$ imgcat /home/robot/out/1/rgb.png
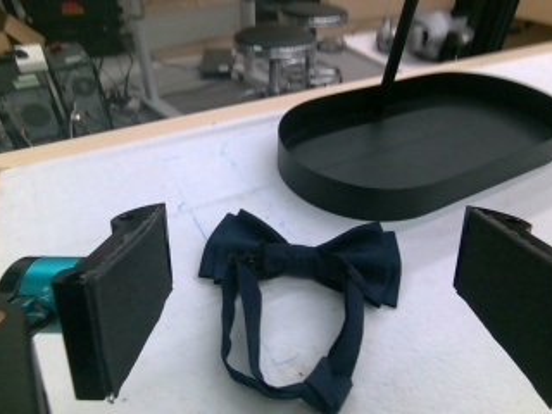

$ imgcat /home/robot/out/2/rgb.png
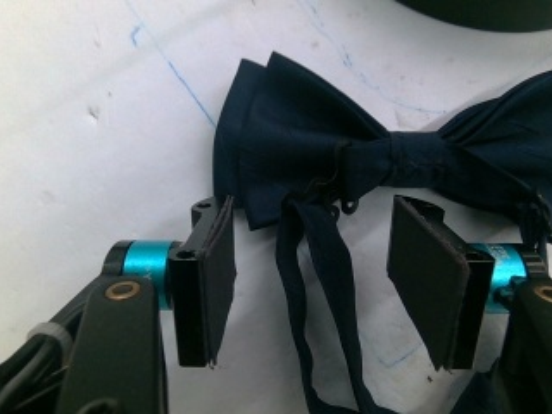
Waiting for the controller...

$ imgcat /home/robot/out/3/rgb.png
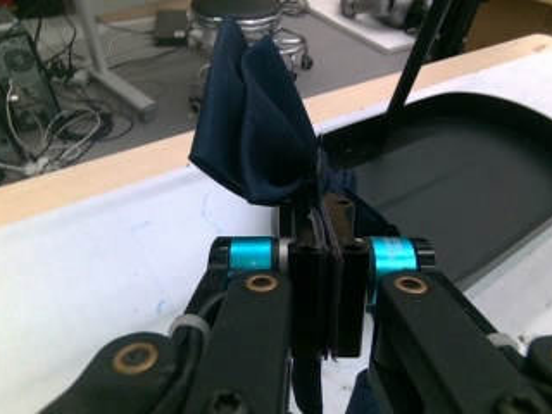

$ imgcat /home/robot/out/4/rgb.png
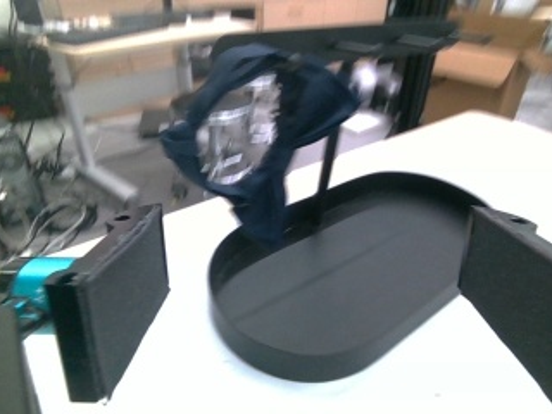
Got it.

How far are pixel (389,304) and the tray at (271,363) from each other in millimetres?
~114 mm
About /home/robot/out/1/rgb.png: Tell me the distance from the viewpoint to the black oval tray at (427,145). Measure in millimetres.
~355 mm
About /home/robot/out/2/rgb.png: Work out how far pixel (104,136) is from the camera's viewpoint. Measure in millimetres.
~130 mm
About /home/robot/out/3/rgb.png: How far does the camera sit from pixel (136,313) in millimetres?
~222 mm
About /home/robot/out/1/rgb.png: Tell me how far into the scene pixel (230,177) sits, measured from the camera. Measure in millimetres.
~315 mm
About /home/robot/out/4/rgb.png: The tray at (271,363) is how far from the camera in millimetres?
~241 mm
